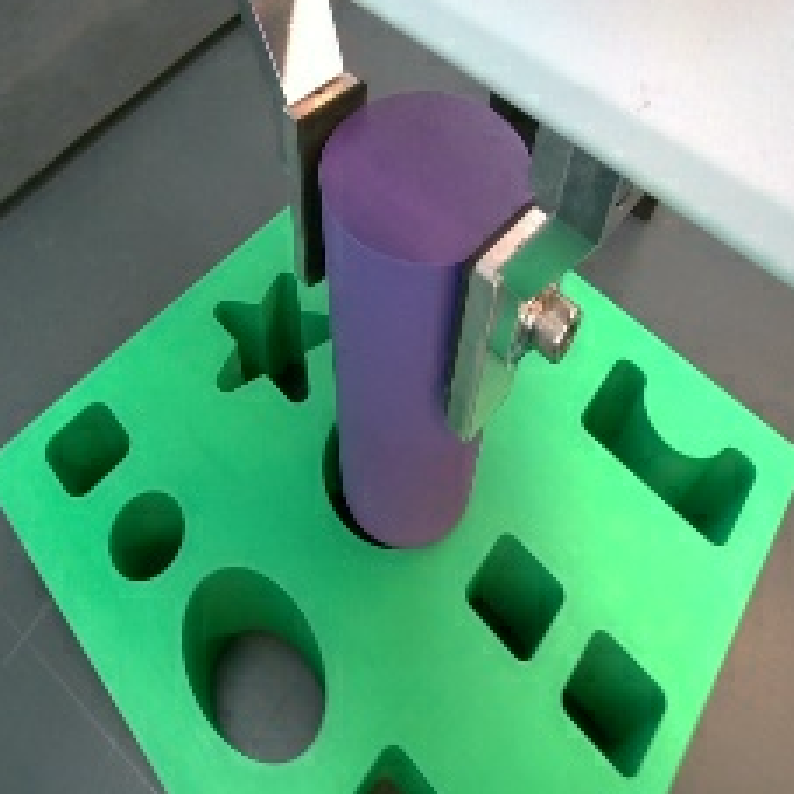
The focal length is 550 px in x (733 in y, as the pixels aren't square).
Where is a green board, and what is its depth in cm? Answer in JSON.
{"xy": [533, 680], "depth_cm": 17.8}
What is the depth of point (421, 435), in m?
0.15
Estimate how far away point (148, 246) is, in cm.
32.8
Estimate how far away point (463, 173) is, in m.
0.13
